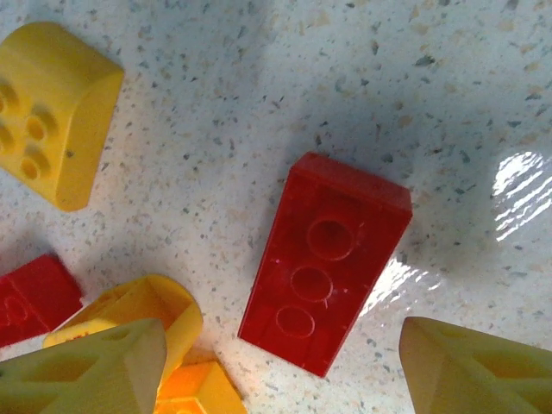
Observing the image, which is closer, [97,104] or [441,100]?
[441,100]

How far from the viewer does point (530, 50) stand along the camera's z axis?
0.078 meters

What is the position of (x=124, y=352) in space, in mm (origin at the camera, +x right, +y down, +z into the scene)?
(-33, 30, 72)

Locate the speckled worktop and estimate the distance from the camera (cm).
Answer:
[216,103], 10.8 cm

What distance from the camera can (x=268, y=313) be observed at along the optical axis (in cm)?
10.9

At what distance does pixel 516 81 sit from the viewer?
0.266ft

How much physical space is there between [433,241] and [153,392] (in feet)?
0.293

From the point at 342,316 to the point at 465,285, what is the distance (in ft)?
0.133

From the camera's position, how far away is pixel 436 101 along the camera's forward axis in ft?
0.290

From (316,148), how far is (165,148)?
5.5 cm

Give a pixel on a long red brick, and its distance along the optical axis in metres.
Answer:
[327,263], 0.094 metres

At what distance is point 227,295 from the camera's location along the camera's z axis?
0.452 feet

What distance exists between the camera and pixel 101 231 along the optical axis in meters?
0.147

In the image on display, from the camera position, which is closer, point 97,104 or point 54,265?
point 97,104

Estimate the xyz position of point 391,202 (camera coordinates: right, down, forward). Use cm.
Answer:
(2.8, -0.2, 8.4)

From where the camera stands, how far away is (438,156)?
0.093 metres

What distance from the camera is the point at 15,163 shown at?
0.120m

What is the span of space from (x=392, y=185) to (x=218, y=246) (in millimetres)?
68

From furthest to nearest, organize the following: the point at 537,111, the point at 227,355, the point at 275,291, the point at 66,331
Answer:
the point at 227,355 → the point at 66,331 → the point at 275,291 → the point at 537,111
